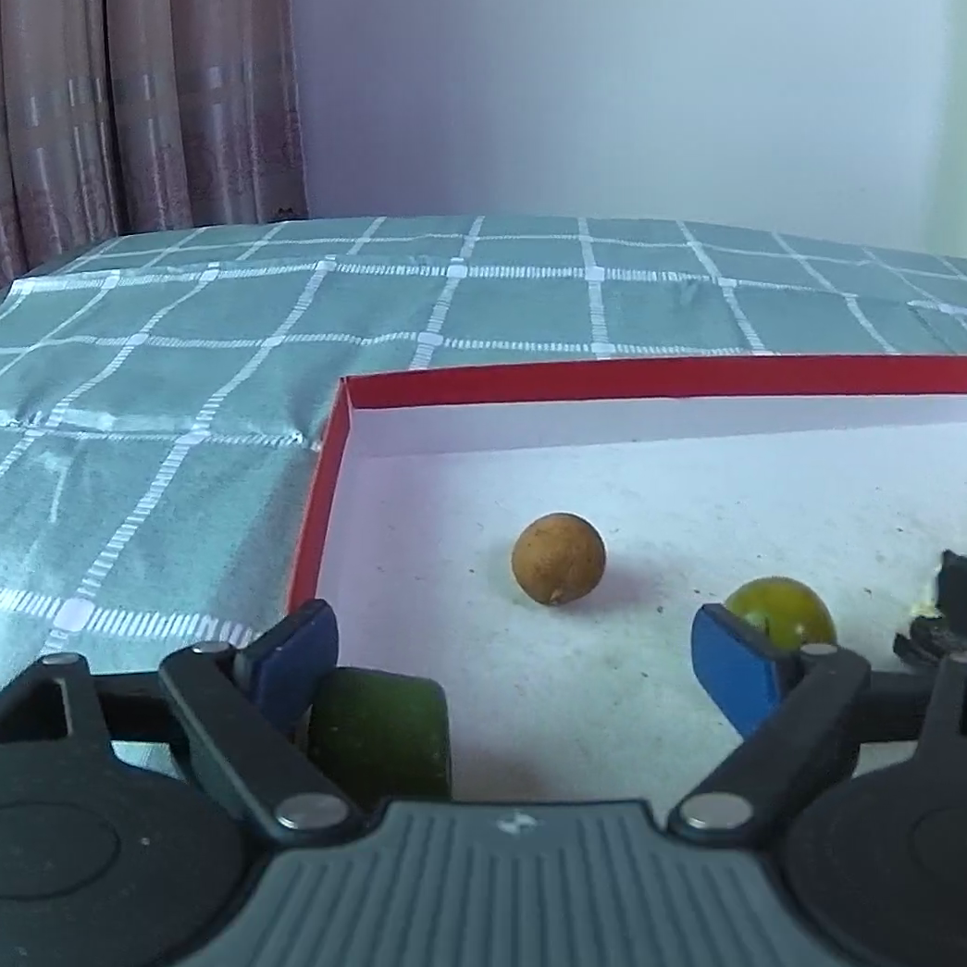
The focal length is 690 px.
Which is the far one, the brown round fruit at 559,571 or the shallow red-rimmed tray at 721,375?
the shallow red-rimmed tray
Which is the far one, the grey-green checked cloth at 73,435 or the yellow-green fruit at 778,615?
the grey-green checked cloth
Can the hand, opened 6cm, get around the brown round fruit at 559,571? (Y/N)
Y
